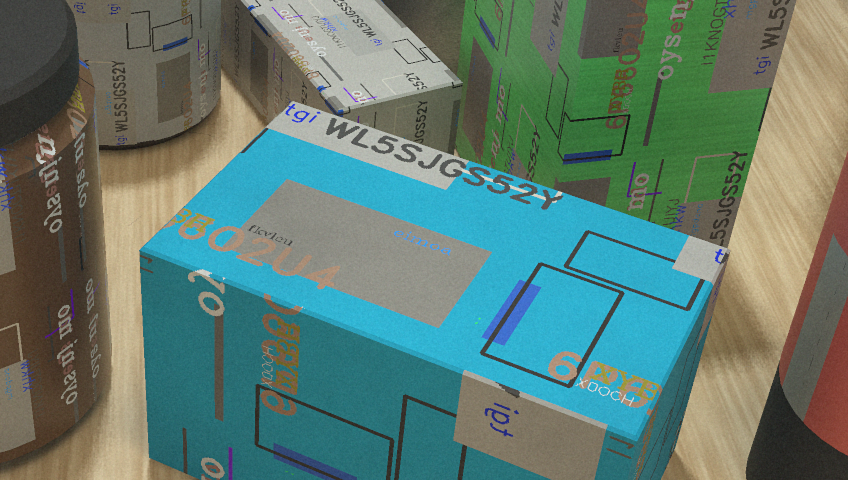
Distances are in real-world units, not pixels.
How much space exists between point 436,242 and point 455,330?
3.2 cm

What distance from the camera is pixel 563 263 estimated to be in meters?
0.360

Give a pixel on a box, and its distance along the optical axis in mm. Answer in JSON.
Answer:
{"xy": [413, 320], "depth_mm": 339}

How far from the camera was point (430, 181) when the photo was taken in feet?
1.253

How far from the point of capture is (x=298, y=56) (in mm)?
491

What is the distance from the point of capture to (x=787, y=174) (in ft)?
1.737

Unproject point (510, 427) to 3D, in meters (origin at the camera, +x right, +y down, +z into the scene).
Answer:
(0.020, 0.042, 0.331)

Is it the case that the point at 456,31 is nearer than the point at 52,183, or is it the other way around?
the point at 52,183

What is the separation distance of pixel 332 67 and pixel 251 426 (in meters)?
0.157

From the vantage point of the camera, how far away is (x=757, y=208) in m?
0.512

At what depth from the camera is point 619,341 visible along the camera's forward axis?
1.115 ft

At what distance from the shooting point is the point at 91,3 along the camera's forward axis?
465 mm

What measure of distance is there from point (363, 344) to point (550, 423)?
4.7cm

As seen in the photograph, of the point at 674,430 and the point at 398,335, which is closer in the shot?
the point at 398,335

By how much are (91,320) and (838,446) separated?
195mm

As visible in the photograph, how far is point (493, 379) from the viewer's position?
0.326 m

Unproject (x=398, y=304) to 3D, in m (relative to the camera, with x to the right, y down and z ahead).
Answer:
(-0.006, 0.015, 0.343)

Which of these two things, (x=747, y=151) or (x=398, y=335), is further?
(x=747, y=151)
